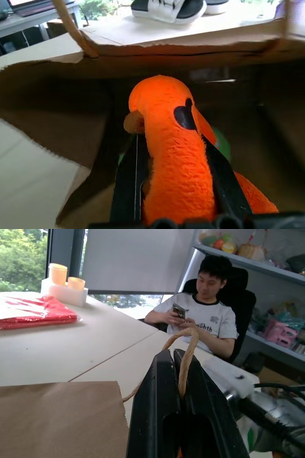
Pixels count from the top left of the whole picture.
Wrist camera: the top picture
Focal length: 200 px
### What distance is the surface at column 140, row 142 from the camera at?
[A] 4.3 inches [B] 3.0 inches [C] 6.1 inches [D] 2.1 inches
[B]

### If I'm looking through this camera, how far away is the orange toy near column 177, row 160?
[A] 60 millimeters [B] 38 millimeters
[A]

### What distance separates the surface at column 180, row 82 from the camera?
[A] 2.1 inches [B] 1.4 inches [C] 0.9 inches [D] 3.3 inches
[D]

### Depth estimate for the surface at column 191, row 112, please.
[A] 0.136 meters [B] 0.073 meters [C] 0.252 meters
[B]

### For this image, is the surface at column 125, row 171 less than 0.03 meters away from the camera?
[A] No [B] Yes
[A]

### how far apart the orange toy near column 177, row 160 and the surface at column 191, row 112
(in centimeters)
2.0 centimeters

